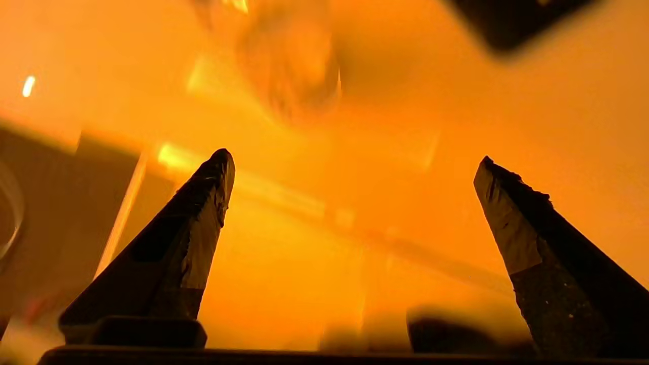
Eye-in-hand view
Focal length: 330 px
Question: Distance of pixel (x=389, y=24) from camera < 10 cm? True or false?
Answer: False.

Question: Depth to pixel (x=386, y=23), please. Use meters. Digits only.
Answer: 0.284

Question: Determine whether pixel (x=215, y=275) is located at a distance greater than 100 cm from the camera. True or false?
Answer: False.

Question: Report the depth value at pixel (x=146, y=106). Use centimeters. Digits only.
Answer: 32.1

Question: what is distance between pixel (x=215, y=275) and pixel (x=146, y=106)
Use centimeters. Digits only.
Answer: 21.1

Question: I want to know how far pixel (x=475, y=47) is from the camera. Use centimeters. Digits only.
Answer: 27.2

